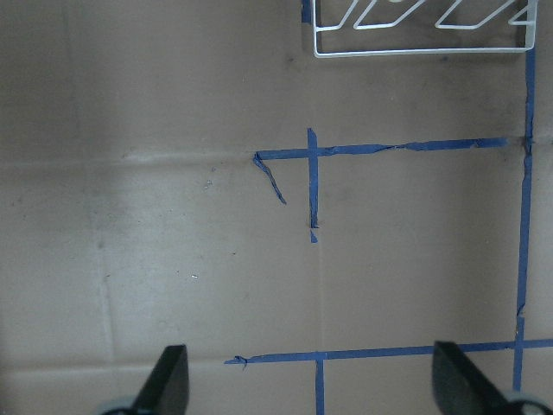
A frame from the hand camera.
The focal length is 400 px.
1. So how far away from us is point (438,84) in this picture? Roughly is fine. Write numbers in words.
Forty-three centimetres
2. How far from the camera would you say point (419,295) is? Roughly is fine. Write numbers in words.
Forty-seven centimetres
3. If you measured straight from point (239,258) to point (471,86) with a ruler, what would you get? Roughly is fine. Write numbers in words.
Thirty-two centimetres
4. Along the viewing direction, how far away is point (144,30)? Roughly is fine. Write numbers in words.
Forty-two centimetres
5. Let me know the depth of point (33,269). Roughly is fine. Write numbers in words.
Forty-six centimetres
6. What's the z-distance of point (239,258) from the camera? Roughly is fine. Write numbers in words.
Forty-six centimetres
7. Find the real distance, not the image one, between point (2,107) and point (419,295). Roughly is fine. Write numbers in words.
Fifty-one centimetres
